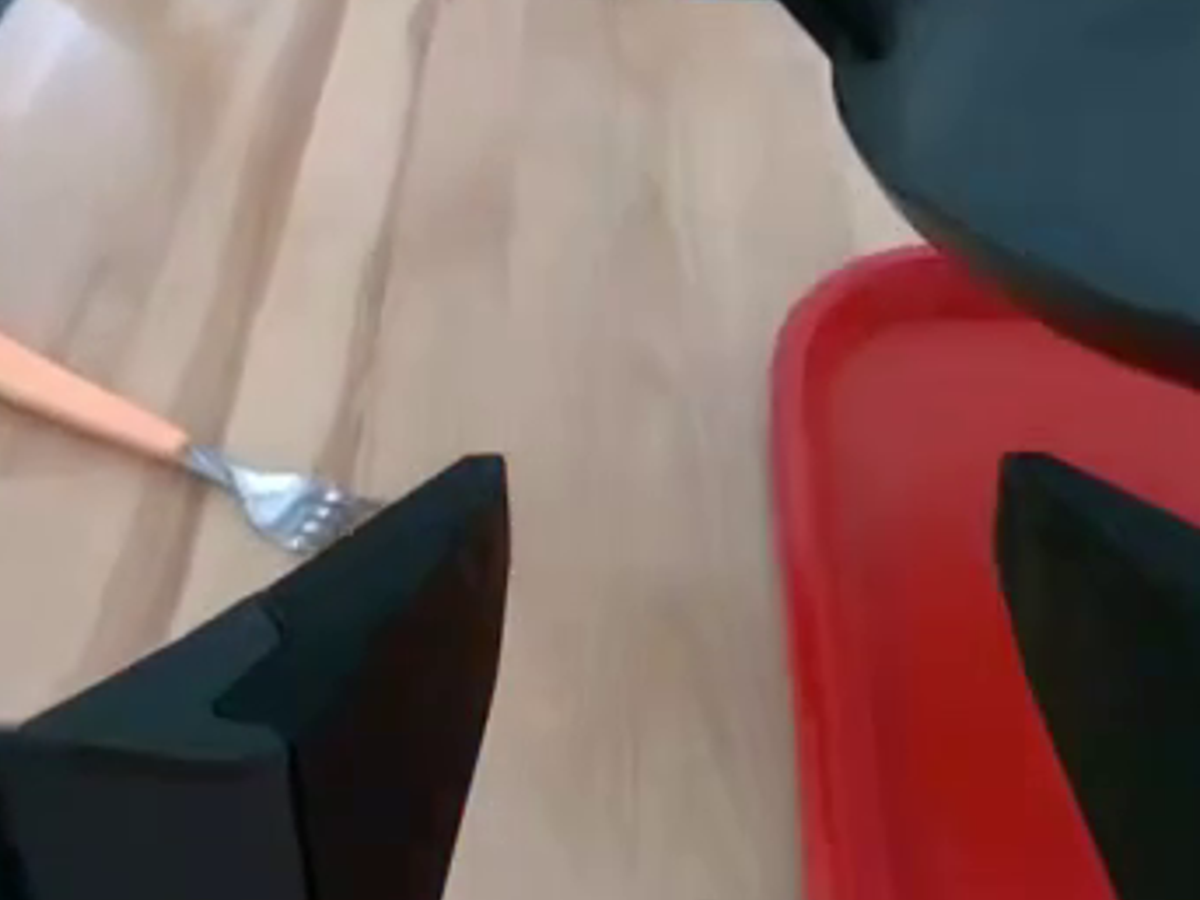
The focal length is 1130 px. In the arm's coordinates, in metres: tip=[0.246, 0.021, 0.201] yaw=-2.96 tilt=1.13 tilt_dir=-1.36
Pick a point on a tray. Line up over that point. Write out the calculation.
Tray: pixel (914, 688)
Where the gripper would land: below the image
Offset right in the image ≈ 0.057 m
Offset up in the image ≈ 0.078 m
Image right, in the arm's axes = (cos(yaw), sin(yaw)) = (cos(-2.96), sin(-2.96)) = (-0.984, -0.181)
Image up, in the arm's axes = (-sin(yaw), cos(yaw)) = (0.181, -0.984)
Move = offset right × image right + offset up × image up = 0.057 × (-0.984, -0.181) + 0.078 × (0.181, -0.984) = (-0.042, -0.087) m
Target = tip + move = (0.246, 0.021) + (-0.042, -0.087) = (0.204, -0.066) m
Length of the move = √((-0.042)² + (-0.087)²) = 0.097 m
Lined up before the move (within 0.02 m)? 0.097 ≥ 0.02, so no
